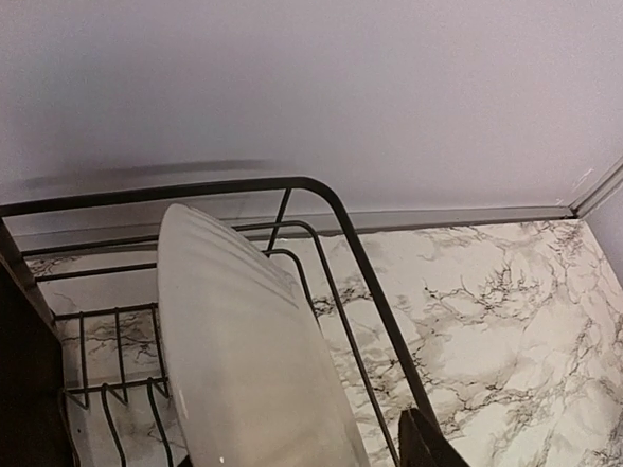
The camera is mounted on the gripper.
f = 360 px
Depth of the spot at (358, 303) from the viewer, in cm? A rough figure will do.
~32 centimeters
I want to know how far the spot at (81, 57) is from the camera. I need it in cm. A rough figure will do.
~17 centimeters
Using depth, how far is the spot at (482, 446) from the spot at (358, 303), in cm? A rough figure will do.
~18 centimeters
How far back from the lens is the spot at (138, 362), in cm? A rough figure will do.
~24 centimeters
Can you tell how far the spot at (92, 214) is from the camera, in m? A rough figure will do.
~0.28 meters
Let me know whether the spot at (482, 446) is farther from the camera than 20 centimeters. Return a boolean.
true
